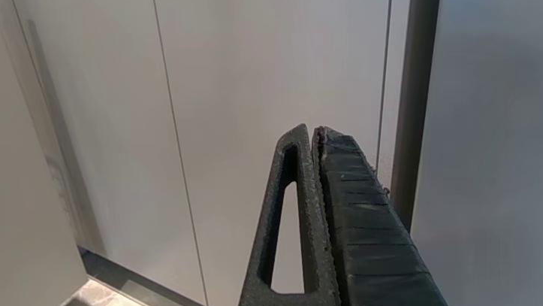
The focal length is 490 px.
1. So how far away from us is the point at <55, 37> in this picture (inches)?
~30.0 inches
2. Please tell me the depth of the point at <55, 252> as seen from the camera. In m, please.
~0.909 metres
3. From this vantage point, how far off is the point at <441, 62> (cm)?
~38.7 centimetres
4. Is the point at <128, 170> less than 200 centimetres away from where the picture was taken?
Yes
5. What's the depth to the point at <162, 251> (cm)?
~91.9 centimetres
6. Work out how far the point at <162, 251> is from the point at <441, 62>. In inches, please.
~27.1 inches
